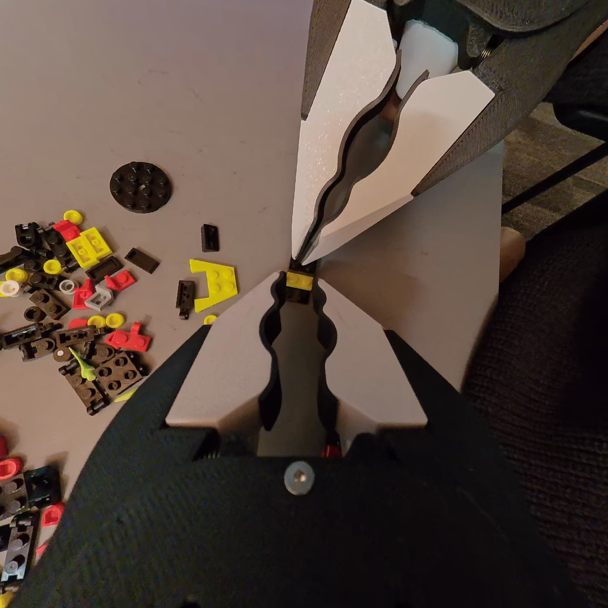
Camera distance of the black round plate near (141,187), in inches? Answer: Looks like 6.0 in.
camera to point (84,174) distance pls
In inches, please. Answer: About 5.9 in.
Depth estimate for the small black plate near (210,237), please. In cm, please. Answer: Depth: 15.4 cm.
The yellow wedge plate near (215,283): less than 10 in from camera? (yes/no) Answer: yes
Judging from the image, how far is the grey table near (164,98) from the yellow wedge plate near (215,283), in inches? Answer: Somewhere around 5.1 in.
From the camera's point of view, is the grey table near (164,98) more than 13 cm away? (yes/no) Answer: yes
